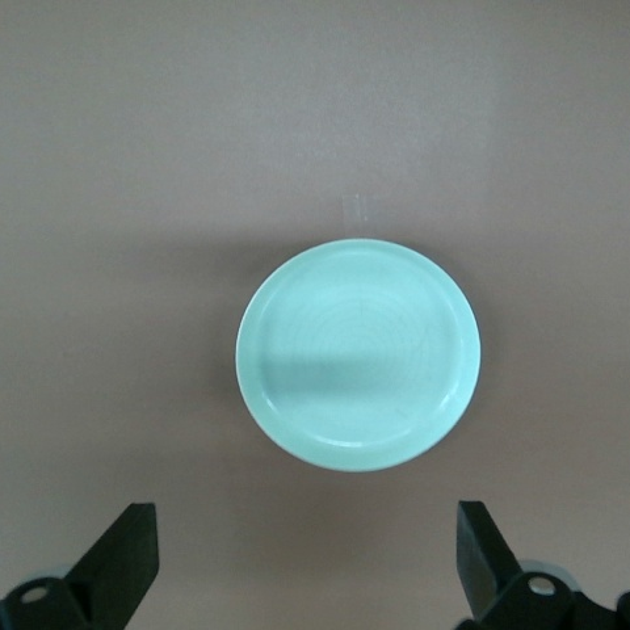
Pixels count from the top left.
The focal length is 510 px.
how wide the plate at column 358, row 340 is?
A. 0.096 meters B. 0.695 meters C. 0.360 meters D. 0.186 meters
D
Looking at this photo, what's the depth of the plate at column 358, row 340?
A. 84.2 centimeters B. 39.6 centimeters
B
